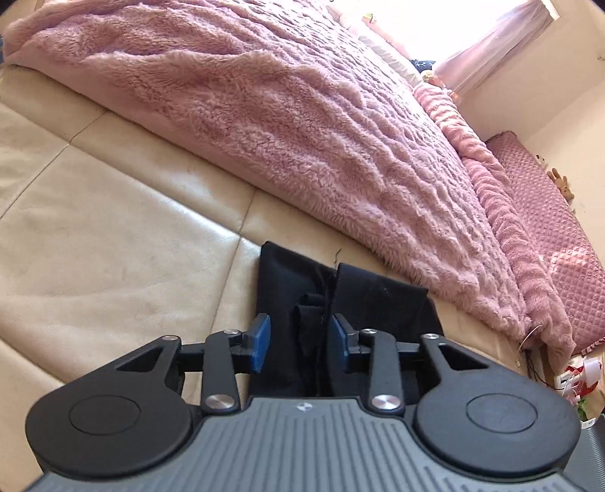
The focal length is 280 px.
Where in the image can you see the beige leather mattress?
(114, 241)

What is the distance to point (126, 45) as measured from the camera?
20.6 centimetres

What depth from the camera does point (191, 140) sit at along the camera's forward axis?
0.834 feet

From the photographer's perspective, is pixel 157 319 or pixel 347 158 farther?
pixel 347 158

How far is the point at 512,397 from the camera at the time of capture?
5.1 centimetres

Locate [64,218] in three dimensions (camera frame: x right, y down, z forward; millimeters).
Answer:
(-182, -26, 155)

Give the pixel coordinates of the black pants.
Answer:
[382, 302]

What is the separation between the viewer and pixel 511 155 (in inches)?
70.22

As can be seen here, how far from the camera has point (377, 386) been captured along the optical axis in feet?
0.217

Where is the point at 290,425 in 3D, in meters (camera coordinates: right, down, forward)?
(-0.003, 0.037, 0.053)

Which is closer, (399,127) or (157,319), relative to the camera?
(157,319)

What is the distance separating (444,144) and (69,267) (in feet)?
4.527

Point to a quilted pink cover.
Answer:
[548, 212]

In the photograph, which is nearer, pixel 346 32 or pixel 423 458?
pixel 423 458

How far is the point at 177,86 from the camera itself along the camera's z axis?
0.245 meters

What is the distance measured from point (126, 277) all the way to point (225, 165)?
15.4cm

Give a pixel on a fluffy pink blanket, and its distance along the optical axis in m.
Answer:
(302,114), 0.332 m

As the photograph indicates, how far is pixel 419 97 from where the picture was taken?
5.082ft

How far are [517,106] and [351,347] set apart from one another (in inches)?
111.36

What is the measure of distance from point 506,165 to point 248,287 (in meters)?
2.431

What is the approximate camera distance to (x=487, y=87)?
1664 millimetres
